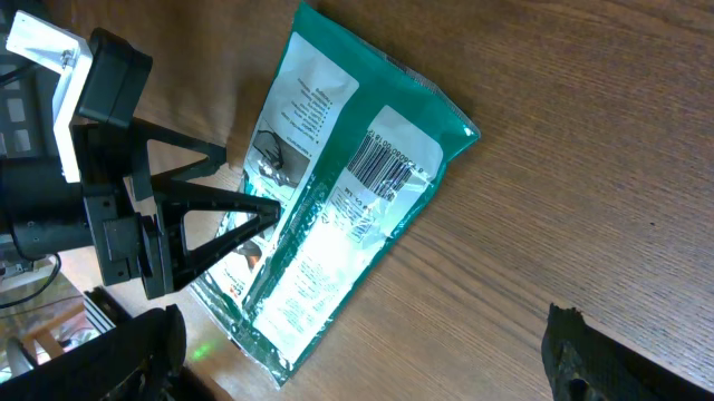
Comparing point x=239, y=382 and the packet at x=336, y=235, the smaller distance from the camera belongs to the packet at x=336, y=235.
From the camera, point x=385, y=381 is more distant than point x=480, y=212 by 73mm.
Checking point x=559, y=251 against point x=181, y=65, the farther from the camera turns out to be point x=181, y=65.
